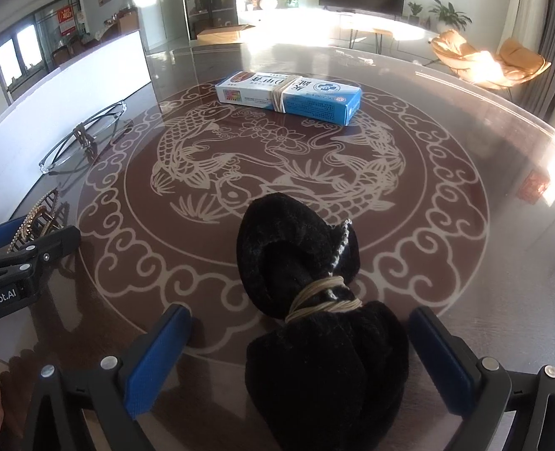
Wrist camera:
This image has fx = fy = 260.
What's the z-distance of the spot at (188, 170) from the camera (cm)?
18.4 centimeters.
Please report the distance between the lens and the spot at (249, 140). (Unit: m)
0.202 meters.
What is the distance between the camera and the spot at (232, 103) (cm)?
24.6 centimeters.
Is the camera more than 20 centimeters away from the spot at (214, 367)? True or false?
False.
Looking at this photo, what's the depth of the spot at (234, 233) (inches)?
5.7 inches.
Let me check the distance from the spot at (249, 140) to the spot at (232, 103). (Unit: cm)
7.7 centimeters.
